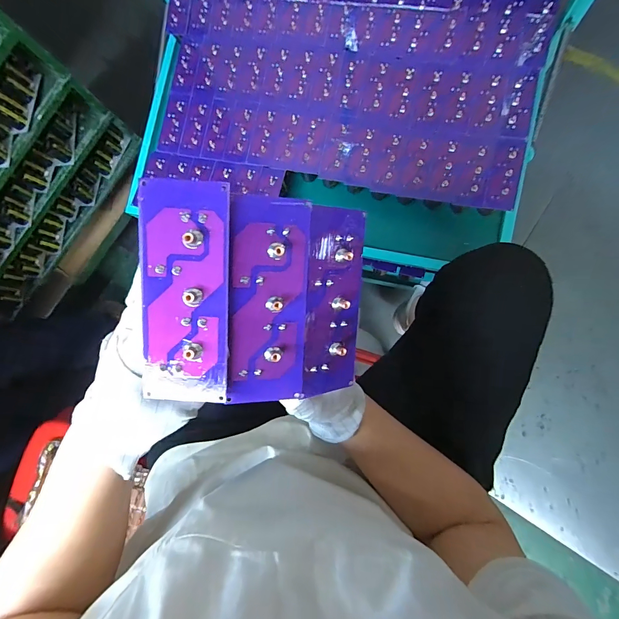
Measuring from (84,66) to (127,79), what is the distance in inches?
7.52

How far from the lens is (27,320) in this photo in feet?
3.326

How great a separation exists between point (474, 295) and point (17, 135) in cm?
99.3

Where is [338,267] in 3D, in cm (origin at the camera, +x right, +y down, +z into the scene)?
(2.1, -3.0, 24.6)

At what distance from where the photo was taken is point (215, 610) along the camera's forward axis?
0.589 feet

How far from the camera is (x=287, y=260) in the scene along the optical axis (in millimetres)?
225

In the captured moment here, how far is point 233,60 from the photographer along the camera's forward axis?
769mm

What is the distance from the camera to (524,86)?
2.142 ft

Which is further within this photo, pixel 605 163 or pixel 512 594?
pixel 605 163

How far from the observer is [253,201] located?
212mm

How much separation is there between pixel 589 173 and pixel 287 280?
4.697 feet

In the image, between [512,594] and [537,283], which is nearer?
[512,594]

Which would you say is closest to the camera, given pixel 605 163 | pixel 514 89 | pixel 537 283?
pixel 537 283

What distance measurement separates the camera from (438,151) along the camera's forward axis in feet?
2.194

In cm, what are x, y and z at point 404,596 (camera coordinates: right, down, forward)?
(5.2, 15.7, 18.7)

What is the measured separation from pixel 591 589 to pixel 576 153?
53.69 inches

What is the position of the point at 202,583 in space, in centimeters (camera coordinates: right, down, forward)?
(-6.0, 15.3, 19.1)

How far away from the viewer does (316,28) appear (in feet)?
2.415

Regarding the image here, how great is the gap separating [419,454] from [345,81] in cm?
73.3

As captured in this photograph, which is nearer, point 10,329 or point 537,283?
point 537,283

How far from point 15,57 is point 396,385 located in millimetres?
1087

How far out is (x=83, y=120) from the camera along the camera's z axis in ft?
2.963

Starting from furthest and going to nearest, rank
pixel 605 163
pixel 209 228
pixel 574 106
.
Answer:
pixel 574 106
pixel 605 163
pixel 209 228
